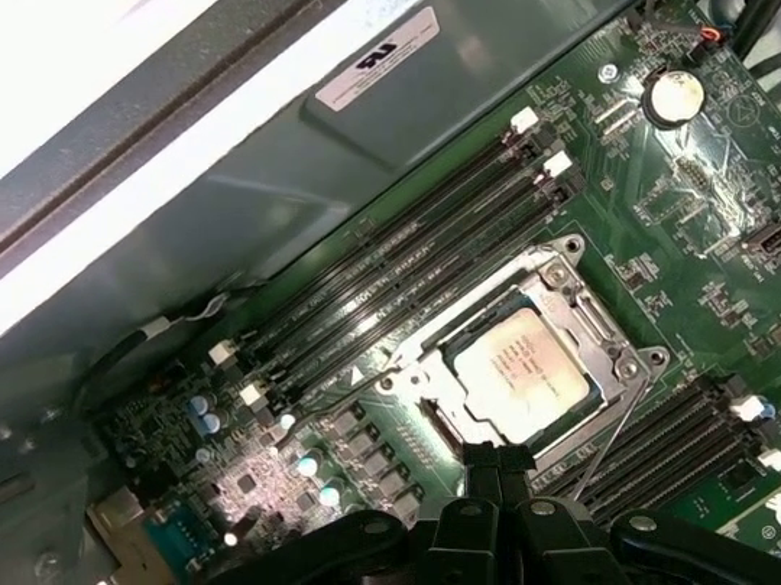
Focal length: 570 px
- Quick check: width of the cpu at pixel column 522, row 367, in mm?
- 45mm.
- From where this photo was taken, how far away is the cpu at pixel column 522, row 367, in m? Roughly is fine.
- 0.22m.
